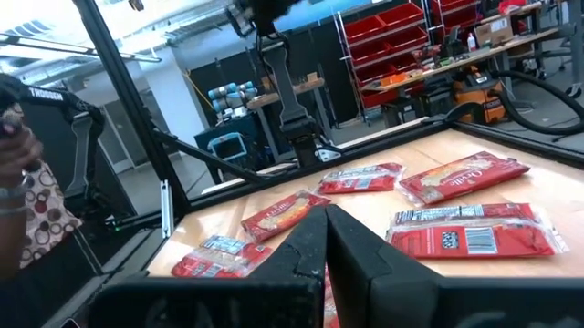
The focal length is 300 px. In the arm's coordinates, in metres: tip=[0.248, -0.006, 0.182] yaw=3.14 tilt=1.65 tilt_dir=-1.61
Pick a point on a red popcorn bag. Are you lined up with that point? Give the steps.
Red popcorn bag: pixel (479, 171)
Where the gripper would land, going straight down: below the picture
Error right in the picture ~ 0.236 m
Error up in the picture ~ 0.337 m
Picture right, in the arm's axes = (cos(yaw), sin(yaw)) = (cos(3.14), sin(3.14)) = (-1.000, 0.002)
Picture up, in the arm's axes = (-sin(yaw), cos(yaw)) = (-0.002, -1.000)
Move = error right * picture right + error up * picture up = 0.236 * (-1.000, 0.002) + 0.337 * (-0.002, -1.000) = (-0.237, -0.337) m
Goal = tip + move = (0.248, -0.006) + (-0.237, -0.337) = (0.011, -0.343) m
Length of the move = sqrt((-0.237)**2 + (-0.337)**2) = 0.412 m
Lined up (within 0.02 m)? 0.412 >= 0.02, so no
